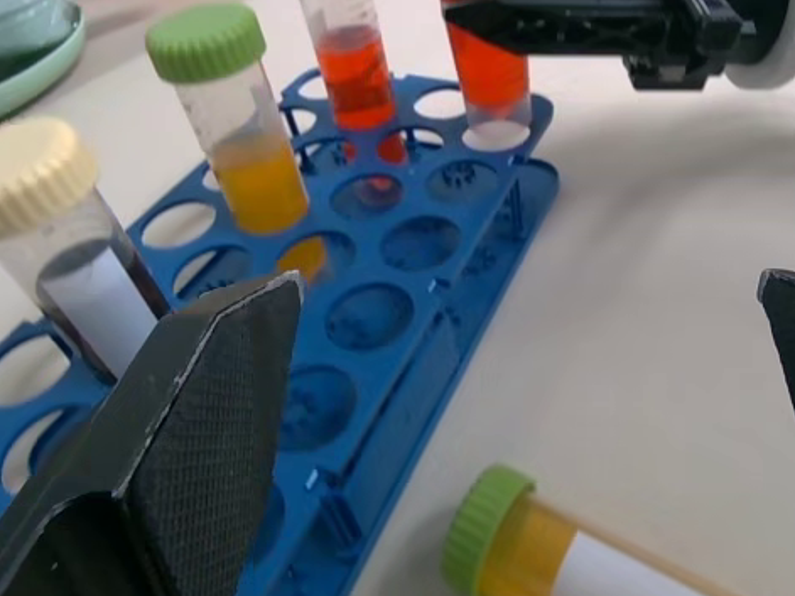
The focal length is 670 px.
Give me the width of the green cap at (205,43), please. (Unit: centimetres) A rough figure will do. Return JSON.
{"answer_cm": 3}
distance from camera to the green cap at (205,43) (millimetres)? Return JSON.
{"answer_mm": 199}
